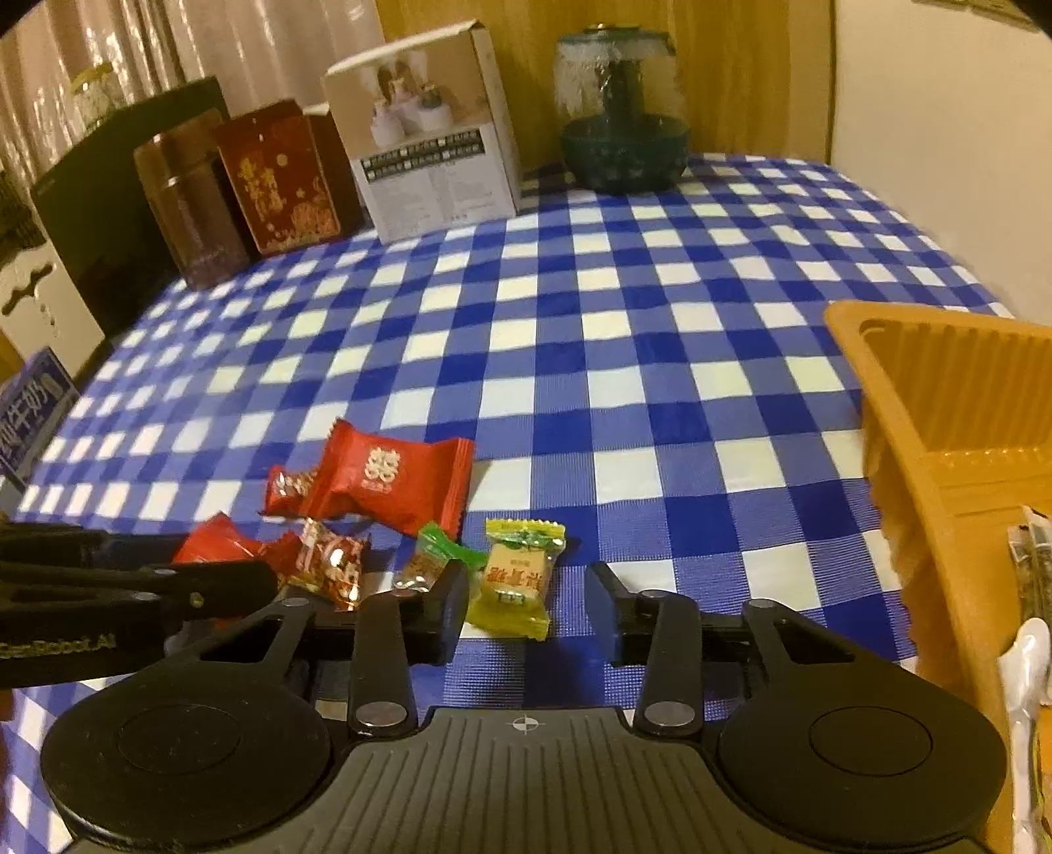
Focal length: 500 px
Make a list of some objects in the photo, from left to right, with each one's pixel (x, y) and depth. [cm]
1. brown metal canister: [187, 188], 36.9 cm
2. red brown wrapped candy: [285, 493], 21.3 cm
3. red paper box: [288, 169], 38.0 cm
4. red brown wrapped candy: [329, 563], 18.5 cm
5. red brown wrapped candy: [403, 485], 19.4 cm
6. white cardboard box: [422, 121], 33.1 cm
7. green wrapped candy: [434, 550], 17.7 cm
8. yellow wrapped candy: [509, 601], 16.4 cm
9. clear teal plastic container: [620, 102], 33.9 cm

